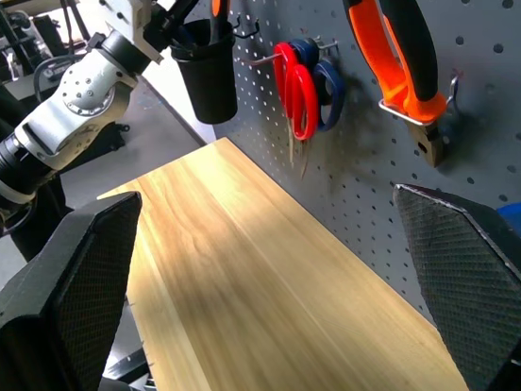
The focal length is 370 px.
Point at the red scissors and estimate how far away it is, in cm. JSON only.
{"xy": [295, 87], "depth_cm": 32.6}
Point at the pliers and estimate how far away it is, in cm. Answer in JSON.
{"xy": [409, 85], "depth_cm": 21.4}
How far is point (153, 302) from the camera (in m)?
0.508
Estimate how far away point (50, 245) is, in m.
0.070
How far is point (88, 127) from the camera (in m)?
0.361
